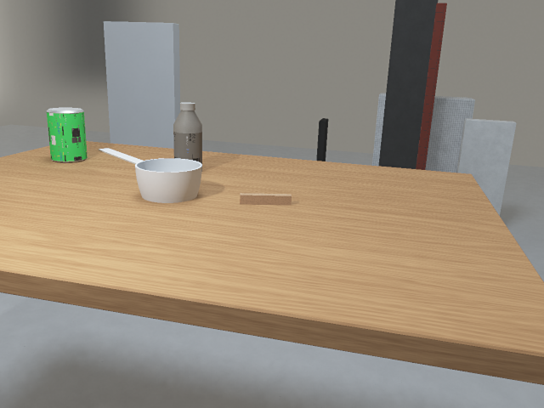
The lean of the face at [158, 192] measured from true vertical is 12 degrees.
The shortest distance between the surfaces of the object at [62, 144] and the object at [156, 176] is 28 centimeters.
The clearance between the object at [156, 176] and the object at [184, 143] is 10 centimeters.
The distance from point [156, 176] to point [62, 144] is 37 centimeters.
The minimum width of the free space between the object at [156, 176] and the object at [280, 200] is 7 centimeters.
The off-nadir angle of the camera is 73 degrees.
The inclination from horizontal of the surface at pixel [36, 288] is 90 degrees.
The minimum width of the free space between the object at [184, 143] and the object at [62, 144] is 21 centimeters.
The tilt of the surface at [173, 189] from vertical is 10 degrees.
